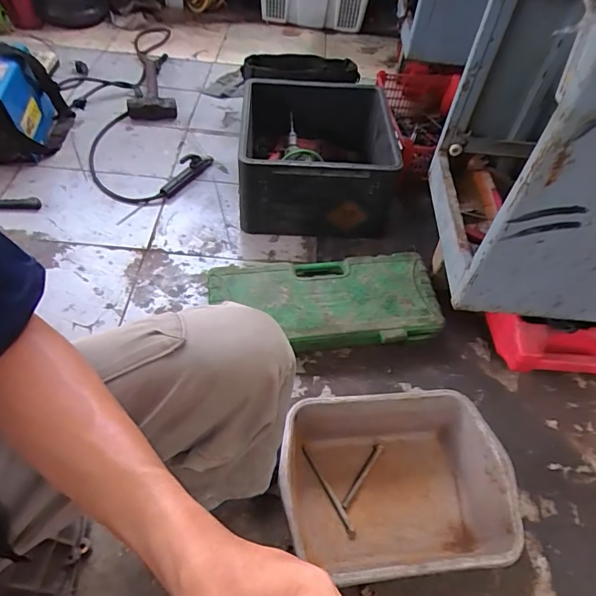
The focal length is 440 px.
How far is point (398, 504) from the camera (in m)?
0.66
